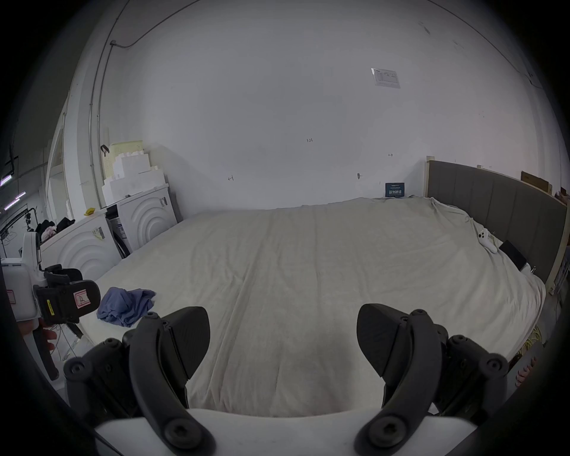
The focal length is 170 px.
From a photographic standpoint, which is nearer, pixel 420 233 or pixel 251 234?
pixel 420 233

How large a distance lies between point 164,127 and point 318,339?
1.88 m

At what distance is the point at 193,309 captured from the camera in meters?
0.09

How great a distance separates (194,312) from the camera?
8.6cm

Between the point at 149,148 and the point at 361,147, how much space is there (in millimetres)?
1953

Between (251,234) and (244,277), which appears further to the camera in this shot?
(251,234)

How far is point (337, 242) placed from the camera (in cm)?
64.4

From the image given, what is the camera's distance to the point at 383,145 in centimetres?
102.1

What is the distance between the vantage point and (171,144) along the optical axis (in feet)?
3.93

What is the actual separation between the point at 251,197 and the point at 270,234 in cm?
63.1

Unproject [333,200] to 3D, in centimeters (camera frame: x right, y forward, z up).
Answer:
(36.4, 124.1, 21.4)

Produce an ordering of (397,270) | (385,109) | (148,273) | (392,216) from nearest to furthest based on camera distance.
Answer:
(397,270) < (148,273) < (392,216) < (385,109)

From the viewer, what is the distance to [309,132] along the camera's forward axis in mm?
1074

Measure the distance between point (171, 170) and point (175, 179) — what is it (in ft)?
0.33

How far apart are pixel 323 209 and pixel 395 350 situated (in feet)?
3.30

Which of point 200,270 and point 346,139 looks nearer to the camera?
point 200,270

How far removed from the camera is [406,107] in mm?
855

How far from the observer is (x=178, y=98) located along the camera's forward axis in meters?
1.00

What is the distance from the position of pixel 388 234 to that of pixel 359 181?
66.2cm

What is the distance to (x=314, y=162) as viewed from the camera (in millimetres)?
1154

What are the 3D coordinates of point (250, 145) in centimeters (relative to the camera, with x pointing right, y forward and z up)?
(-25.9, 115.6, 62.1)

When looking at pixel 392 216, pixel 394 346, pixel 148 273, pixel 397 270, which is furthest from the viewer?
pixel 392 216

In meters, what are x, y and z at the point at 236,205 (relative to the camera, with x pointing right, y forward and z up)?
(-0.402, 1.358, 0.187)
